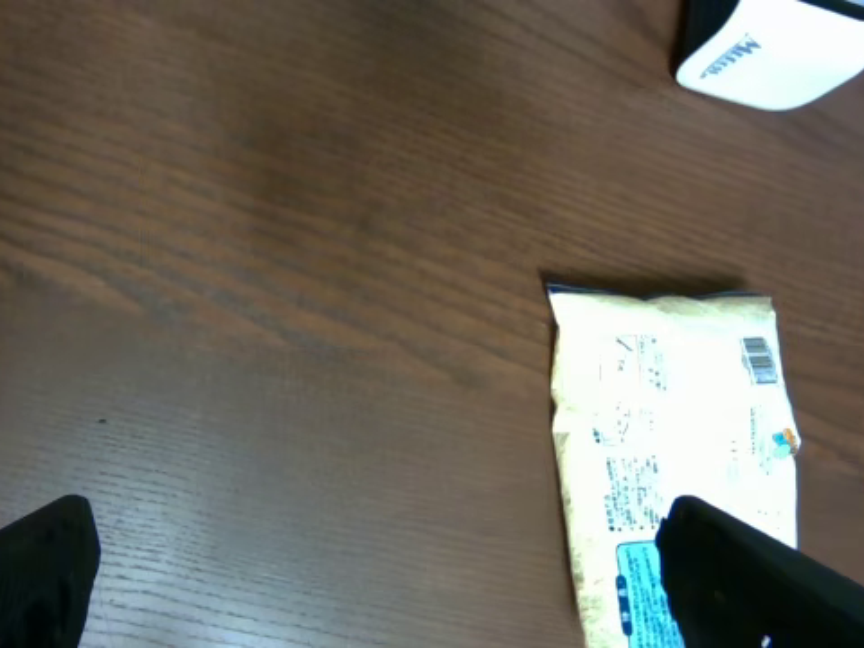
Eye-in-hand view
Measured from the fingertips, the packet at x=675, y=425 is 25.8 cm away.
Measured from the fingertips, the small barcode at x=758, y=353 is 28.4 cm away.
